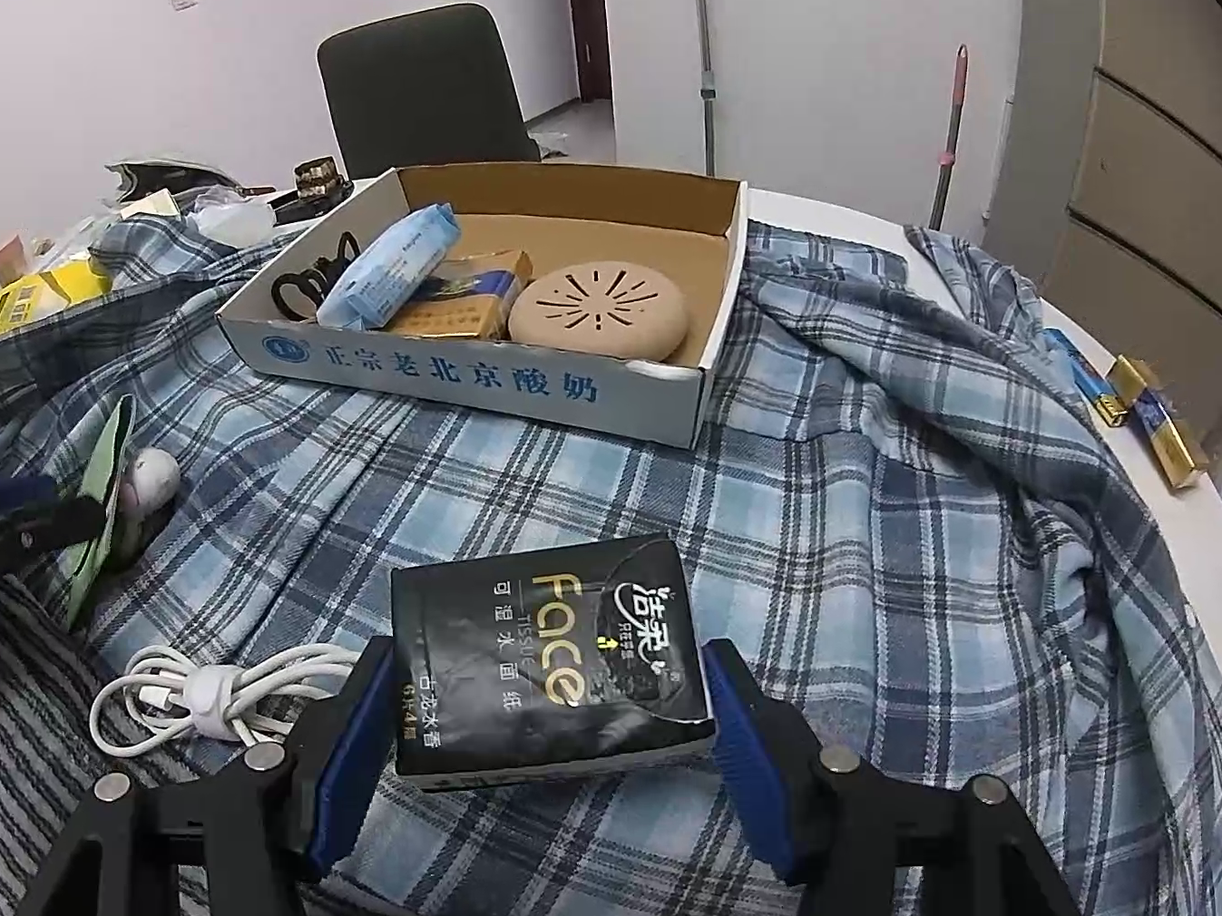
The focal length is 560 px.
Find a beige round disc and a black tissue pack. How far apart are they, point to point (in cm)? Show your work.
Beige round disc: pixel (604, 308), depth ~ 23.9 cm
Black tissue pack: pixel (549, 660), depth ~ 10.6 cm
Difference in the image plane ~ 12.1 cm
Depth difference = 23.9 - 10.6 = 13.3 cm
Straight-line distance = sqrt(difference in the image plane**2 + depth difference**2) = sqrt(12.1**2 + 13.3**2) = 18.0 cm
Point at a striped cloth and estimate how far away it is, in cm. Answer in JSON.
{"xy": [902, 513], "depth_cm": 17.3}
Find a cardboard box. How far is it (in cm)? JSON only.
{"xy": [685, 227], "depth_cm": 30.2}
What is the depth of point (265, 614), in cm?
17.8
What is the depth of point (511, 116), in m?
0.97
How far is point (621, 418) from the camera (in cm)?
20.3
